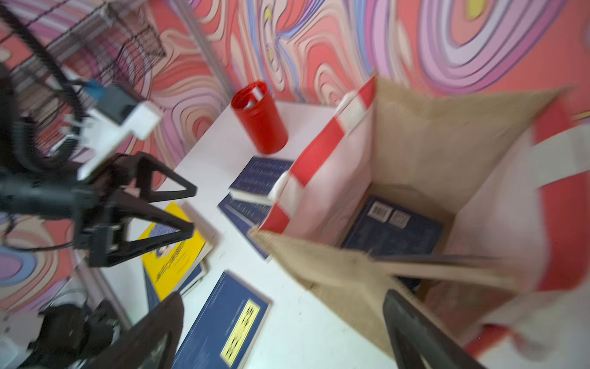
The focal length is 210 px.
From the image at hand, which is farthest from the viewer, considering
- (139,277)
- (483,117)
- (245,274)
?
(139,277)

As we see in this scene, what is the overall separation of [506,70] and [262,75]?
0.63m

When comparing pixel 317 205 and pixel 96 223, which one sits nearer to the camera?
pixel 96 223

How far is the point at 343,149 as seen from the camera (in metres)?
0.28

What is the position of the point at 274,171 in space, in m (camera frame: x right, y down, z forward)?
(-0.026, -0.030, 0.522)

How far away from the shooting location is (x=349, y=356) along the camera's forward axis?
31.4 centimetres

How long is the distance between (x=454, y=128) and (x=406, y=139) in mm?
59

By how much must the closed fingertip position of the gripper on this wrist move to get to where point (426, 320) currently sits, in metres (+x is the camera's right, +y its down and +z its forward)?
(0.049, -0.006, -0.024)

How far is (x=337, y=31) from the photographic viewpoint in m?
0.50

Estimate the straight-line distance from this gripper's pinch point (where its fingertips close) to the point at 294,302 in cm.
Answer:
32.3

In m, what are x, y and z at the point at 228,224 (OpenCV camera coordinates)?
(-0.144, 0.094, 0.522)

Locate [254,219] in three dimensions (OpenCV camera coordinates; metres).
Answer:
(-0.072, 0.076, 0.485)

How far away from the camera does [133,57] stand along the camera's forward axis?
0.60 meters

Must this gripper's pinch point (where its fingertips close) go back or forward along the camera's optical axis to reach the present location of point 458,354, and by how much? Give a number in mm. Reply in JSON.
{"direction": "back", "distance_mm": 36}

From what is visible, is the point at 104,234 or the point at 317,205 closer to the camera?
the point at 104,234

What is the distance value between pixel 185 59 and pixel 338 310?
84.0 cm

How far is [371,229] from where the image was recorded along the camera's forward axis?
39.3cm

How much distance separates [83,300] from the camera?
551mm

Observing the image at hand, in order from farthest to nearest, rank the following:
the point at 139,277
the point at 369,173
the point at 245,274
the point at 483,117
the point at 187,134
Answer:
1. the point at 187,134
2. the point at 139,277
3. the point at 245,274
4. the point at 369,173
5. the point at 483,117

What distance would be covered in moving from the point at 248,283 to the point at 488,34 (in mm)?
624

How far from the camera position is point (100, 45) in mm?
537

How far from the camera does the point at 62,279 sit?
0.61 metres

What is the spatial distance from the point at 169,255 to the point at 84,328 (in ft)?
0.63

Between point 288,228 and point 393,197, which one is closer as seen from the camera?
point 288,228

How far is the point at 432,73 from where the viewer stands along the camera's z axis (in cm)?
45.9

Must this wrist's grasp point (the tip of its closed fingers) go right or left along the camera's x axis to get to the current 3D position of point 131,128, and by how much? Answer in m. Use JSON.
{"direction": "left", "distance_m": 0.154}

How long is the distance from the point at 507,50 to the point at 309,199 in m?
0.45
